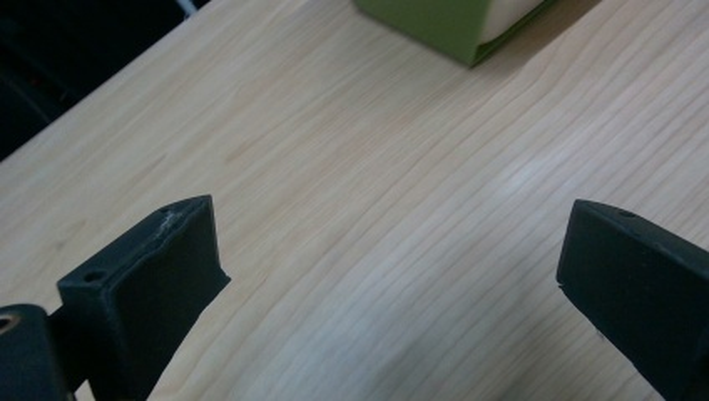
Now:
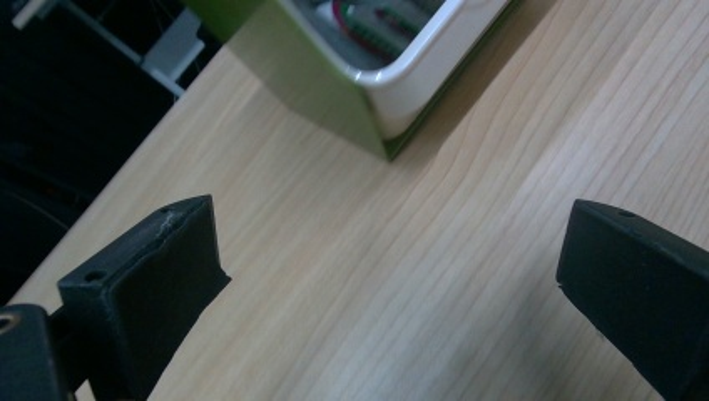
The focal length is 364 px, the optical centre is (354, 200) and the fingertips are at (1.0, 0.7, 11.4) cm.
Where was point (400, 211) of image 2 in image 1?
[477, 112]
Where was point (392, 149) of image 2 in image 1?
[479, 54]
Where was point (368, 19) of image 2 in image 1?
out of view
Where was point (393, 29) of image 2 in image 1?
out of view
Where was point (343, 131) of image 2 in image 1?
[421, 35]
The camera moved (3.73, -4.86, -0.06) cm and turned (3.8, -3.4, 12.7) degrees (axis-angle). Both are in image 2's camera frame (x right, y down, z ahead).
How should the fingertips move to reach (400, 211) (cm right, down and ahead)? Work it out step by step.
Match in image 1: (477, 112)
Lens distortion: small
Corrected for the turn = (477, 112) rotated by (-3.8, 3.4, -12.7) degrees = (479, 108)
Disparity in y = 108 - 211 = -103 px
Pixels from centre = 108 - 200 = -92 px
Depth = (focal length × move down - pixels from centre × move ahead) / disparity = (364 × (-4.86) - (-92) × (-0.06)) / (-103) = (-1769.04 - 5.52) / (-103) = -1774.56 / (-103) = 17.2 cm
Right of the camera = (x - centre x) × depth / focal length = (400 - 354) × 17.2 / 364 = 2.2 cm
Down from the camera = (y - centre y) × depth / focal length = (211 - 200) × 17.2 / 364 = 0.5 cm
From the fingertips = (right, down, depth) - fingertips = (2.2, 0.5, 17.2) - (1.0, 0.7, 11.4) = (1.2, -0.2, 5.8) cm
Is that point where the fingertips would close? no
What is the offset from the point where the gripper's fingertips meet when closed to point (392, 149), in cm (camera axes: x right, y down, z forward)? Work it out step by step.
Match in image 1: (479, 54)
Lens distortion: small
Corrected for the turn = (479, 54) rotated by (-3.8, 3.4, -12.7) degrees = (467, 53)
Disparity in y = 53 - 149 = -96 px
Pixels from centre = 53 - 200 = -147 px
Depth = (focal length × move down - pixels from centre × move ahead) / disparity = (364 × (-4.86) - (-147) × (-0.06)) / (-96) = (-1769.04 - 8.82) / (-96) = -1777.86 / (-96) = 18.5 cm
Right of the camera = (x - centre x) × depth / focal length = (392 - 354) × 18.5 / 364 = 1.9 cm
Down from the camera = (y - centre y) × depth / focal length = (149 - 200) × 18.5 / 364 = -2.6 cm
From the fingertips = (right, down, depth) - fingertips = (1.9, -2.6, 18.5) - (1.0, 0.7, 11.4) = (0.9, -3.3, 7.1) cm
Is that point where the fingertips would close? no
